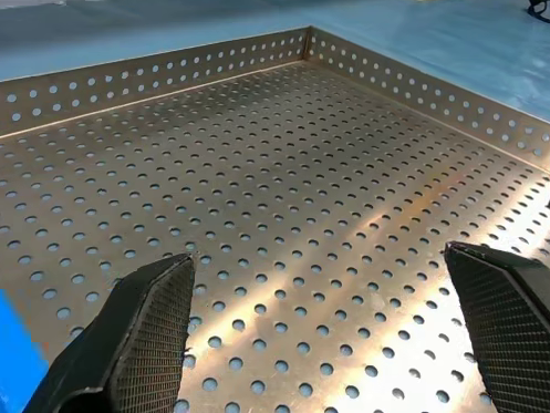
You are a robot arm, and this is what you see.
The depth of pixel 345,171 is 342 mm.
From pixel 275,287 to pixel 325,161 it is 142 mm.
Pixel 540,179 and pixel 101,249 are 346 mm apart.
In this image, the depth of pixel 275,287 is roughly 241 mm.
